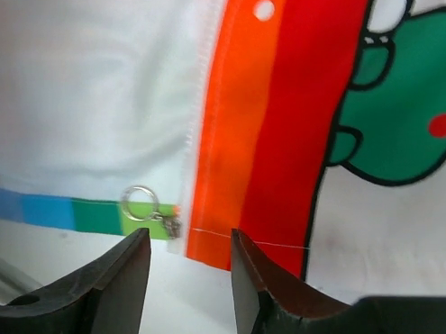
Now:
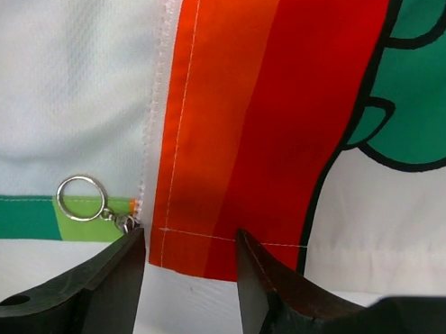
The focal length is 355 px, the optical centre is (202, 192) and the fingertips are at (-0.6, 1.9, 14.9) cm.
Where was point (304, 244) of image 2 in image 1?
[306, 246]
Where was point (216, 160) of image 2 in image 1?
[236, 176]
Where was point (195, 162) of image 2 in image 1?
[221, 178]
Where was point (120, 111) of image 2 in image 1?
[169, 140]
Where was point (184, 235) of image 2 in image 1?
[212, 235]
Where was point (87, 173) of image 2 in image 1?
[145, 185]
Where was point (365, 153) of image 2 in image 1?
[349, 170]
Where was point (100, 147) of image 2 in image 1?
[155, 165]
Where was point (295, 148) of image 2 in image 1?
[292, 166]
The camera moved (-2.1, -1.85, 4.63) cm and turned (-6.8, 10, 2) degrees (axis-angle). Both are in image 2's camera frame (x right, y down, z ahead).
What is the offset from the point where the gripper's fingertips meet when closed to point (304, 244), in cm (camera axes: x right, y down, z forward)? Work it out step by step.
Same point in image 1: (306, 246)
Lens distortion: small
Corrected for the turn = (306, 246) rotated by (6.8, -10, -2) degrees = (242, 200)
Parallax in x = 242 − 304 = -62 px
Pixels from centre = 242 − 202 = 40 px
Depth = (focal length × move right − pixels from centre × move ahead) / parallax = (355 × (-2.1) − 40 × 4.63) / (-62) = (-745.5 − 185.2) / (-62) = -930.7 / (-62) = 15.0 cm
Right of the camera = (x − centre x) × depth / focal length = (304 − 202) × 15.0 / 355 = 4.3 cm
Down from the camera = (y − centre y) × depth / focal length = (244 − 192) × 15.0 / 355 = 2.2 cm
Offset = (right, down, depth) − fingertips = (4.3, 2.2, 15.0) − (-0.6, 1.9, 14.9) = (4.9, 0.3, 0.1) cm
Between the fingers? maybe
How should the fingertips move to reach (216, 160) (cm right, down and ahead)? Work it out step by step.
Same point in image 1: (236, 176)
Lens distortion: small
Corrected for the turn = (236, 176) rotated by (6.8, -10, -2) degrees = (173, 133)
Parallax in x = 173 − 216 = -43 px
Pixels from centre = 173 − 202 = -29 px
Depth = (focal length × move right − pixels from centre × move ahead) / parallax = (355 × (-2.1) − (-29) × 4.63) / (-43) = (-745.5 − (-134.27)) / (-43) = -611.23 / (-43) = 14.2 cm
Right of the camera = (x − centre x) × depth / focal length = (216 − 202) × 14.2 / 355 = 0.6 cm
Down from the camera = (y − centre y) × depth / focal length = (160 − 192) × 14.2 / 355 = -1.3 cm
Offset = (right, down, depth) − fingertips = (0.6, -1.3, 14.2) − (-0.6, 1.9, 14.9) = (1.2, -3.2, -0.7) cm
Between the fingers? no
